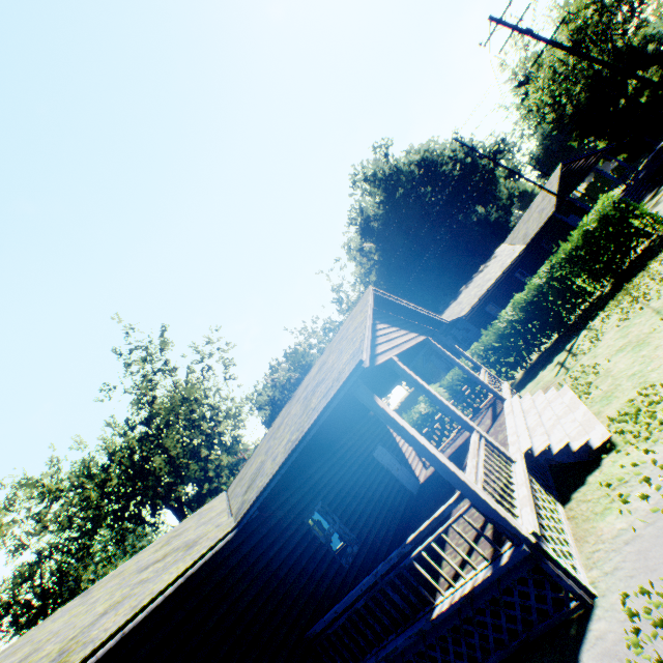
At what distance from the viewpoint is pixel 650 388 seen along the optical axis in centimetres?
698

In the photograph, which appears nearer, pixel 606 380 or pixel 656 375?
pixel 656 375

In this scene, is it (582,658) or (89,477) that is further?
(89,477)

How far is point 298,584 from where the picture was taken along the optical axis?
7.54 m

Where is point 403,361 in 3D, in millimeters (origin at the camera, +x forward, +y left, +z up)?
(11523, -2503, -1026)

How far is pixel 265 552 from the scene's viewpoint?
7715mm

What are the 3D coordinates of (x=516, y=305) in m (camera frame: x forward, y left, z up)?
(16.66, -9.29, 1.33)

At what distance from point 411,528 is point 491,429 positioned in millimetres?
3984

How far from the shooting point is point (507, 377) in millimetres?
17234

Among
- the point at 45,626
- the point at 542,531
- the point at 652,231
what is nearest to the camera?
the point at 542,531

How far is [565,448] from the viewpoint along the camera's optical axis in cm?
708

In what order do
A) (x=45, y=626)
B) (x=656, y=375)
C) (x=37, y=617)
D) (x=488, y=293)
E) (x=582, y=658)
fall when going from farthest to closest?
(x=37, y=617) → (x=488, y=293) → (x=45, y=626) → (x=656, y=375) → (x=582, y=658)

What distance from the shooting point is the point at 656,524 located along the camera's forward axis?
459 cm

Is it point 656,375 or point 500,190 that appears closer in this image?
point 656,375

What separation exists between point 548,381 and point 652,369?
568 cm

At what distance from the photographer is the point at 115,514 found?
3394 centimetres

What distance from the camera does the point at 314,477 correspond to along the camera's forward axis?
10.5 m

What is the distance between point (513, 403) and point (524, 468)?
15.2 feet

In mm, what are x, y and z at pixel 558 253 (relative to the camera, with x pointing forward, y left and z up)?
(15906, -10911, 3753)

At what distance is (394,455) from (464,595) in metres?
9.17

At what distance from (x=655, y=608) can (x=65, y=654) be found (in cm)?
755

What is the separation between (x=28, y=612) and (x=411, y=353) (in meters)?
54.3

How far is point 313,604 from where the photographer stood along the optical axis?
290 inches
